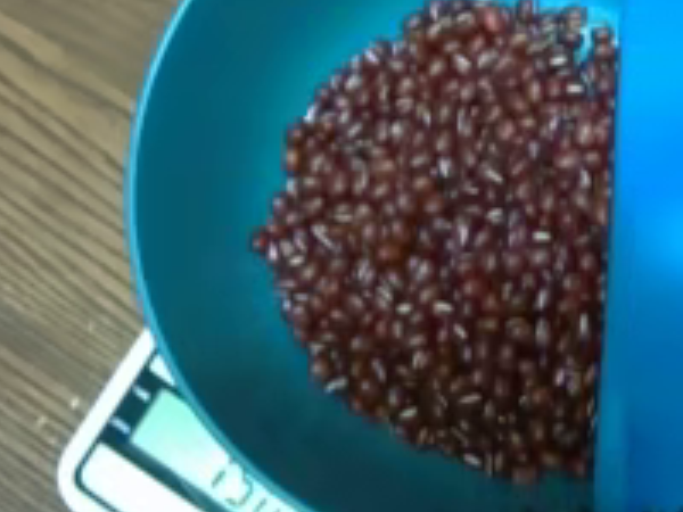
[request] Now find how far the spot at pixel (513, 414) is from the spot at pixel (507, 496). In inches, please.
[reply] 0.8 in.
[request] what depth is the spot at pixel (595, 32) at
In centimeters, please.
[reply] 29.7 cm.
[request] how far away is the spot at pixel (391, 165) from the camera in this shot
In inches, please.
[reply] 11.5 in.
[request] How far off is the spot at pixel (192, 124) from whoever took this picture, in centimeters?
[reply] 27.4 cm.
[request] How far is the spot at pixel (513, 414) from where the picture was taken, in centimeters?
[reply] 28.0 cm.
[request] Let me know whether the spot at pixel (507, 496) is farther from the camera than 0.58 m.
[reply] No.
